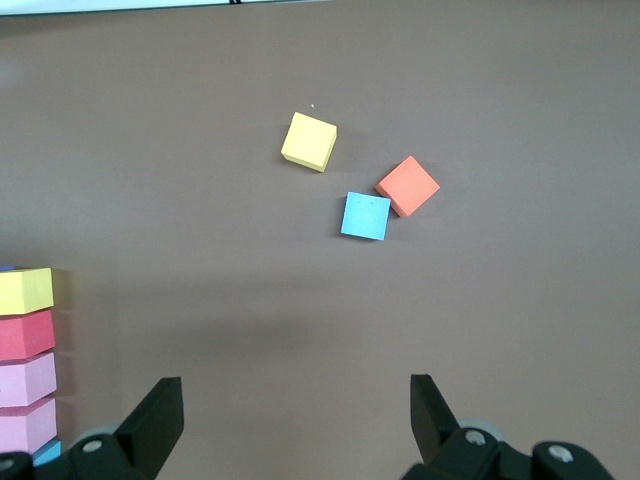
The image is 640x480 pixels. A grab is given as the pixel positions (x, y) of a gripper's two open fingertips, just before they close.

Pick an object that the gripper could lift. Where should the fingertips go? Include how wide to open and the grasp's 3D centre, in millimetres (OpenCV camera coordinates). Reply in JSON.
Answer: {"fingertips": [[337, 212], [391, 221]], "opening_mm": 81, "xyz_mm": [62, -36, 572]}

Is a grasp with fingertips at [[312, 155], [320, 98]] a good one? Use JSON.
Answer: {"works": false, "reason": "finger_hits_object"}

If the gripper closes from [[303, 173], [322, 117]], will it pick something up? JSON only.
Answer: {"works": true}

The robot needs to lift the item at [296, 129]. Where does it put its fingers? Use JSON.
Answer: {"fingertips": [[284, 135], [336, 154]]}

